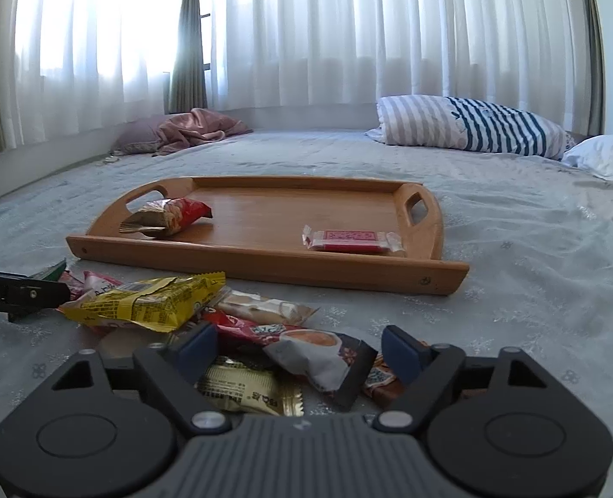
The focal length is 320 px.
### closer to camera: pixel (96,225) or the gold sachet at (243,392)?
The gold sachet at (243,392)

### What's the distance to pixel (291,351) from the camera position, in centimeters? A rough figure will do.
13 cm

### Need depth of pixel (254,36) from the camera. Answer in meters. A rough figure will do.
1.47 m

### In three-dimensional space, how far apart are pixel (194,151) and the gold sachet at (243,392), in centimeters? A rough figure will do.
103 cm

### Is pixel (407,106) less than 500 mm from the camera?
No

